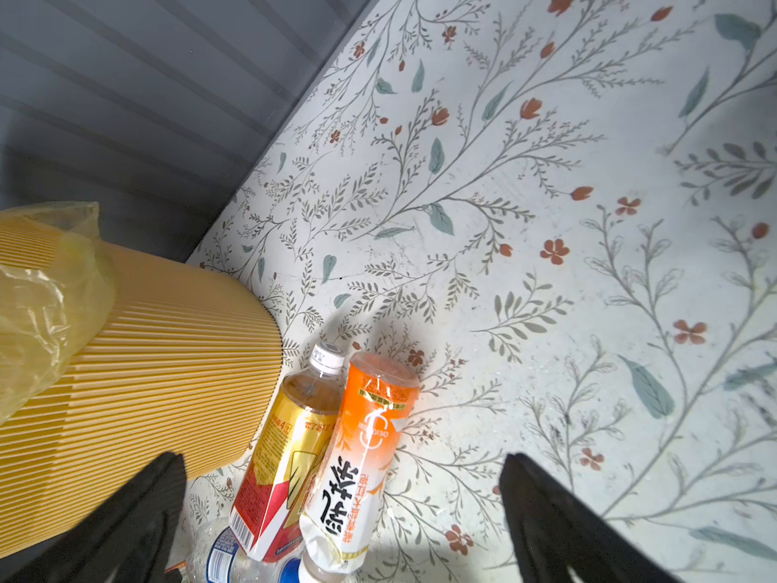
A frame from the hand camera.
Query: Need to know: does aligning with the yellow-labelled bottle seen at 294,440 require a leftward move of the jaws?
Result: Yes.
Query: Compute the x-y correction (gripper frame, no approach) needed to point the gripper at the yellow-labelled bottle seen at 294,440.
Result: 39 mm to the left, then 146 mm down.
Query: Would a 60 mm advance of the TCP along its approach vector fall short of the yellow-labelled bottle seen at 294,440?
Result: Yes.
